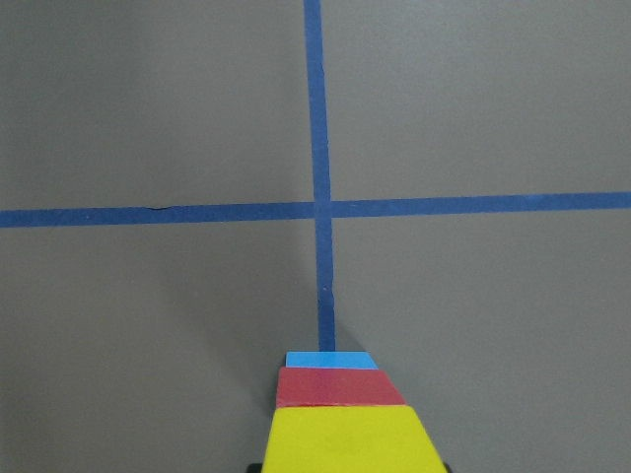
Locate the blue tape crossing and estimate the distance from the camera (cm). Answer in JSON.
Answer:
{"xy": [318, 209], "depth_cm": 27.2}

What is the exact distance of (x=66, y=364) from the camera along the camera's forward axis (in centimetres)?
26.9

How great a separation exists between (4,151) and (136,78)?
0.09 metres

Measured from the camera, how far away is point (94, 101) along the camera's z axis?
26.7 cm

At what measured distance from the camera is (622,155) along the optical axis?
277 mm

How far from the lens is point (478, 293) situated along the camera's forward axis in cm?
27.6

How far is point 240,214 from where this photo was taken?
0.27 meters

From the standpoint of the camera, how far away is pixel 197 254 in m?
0.27

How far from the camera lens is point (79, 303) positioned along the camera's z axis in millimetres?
269

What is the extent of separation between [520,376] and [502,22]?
21.4 centimetres

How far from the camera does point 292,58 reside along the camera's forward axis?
0.27 metres

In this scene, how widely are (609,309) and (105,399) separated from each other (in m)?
0.31

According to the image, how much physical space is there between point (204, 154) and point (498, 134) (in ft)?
0.58

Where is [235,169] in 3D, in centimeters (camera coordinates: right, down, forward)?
(-4.7, -4.0, 27.0)

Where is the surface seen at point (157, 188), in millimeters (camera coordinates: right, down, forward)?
(-93, -29, 269)
